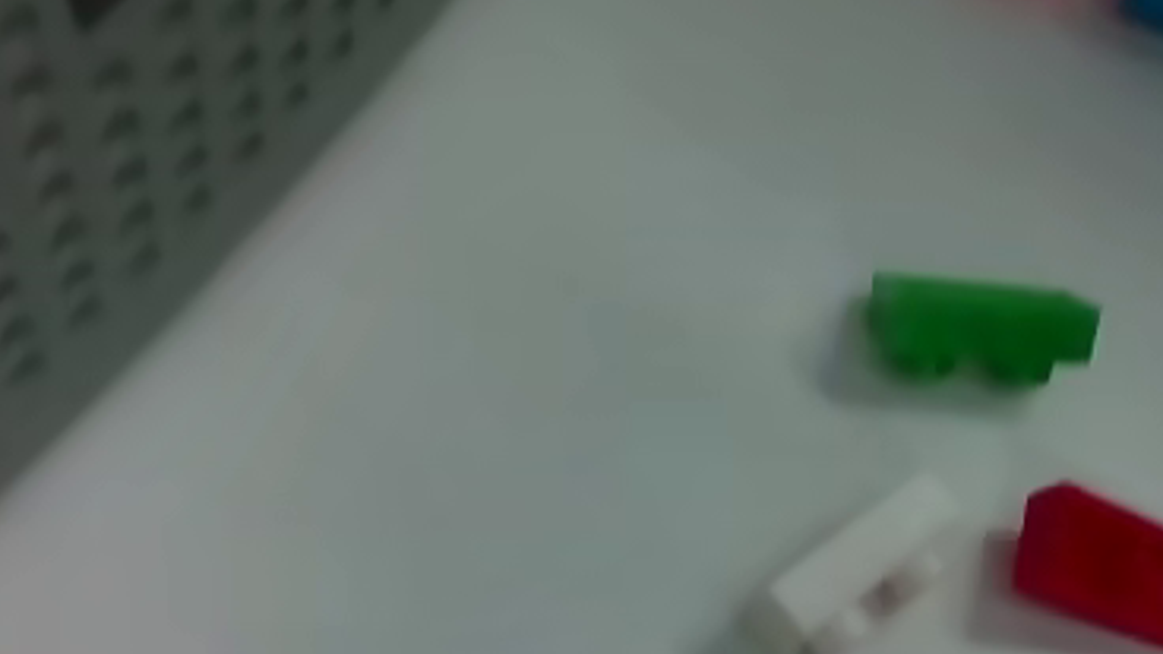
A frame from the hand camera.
object length the green brick seen at (930, 327):
1.3 inches
the green brick seen at (930, 327) depth value:
11.4 inches
